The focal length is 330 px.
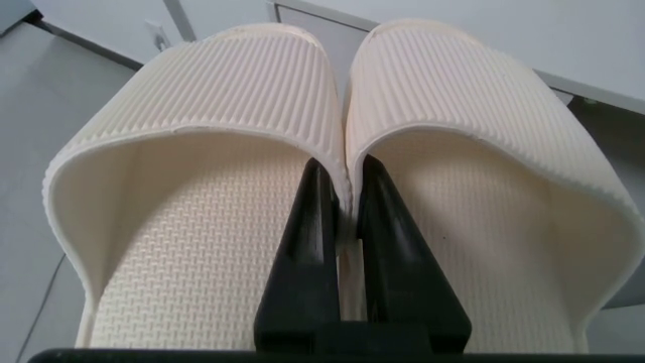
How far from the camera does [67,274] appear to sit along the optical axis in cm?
90.9

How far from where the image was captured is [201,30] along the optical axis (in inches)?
31.08

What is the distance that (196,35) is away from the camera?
0.813 meters

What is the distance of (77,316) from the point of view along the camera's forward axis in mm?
856

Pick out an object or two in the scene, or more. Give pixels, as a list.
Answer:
- slippers (202, 131)
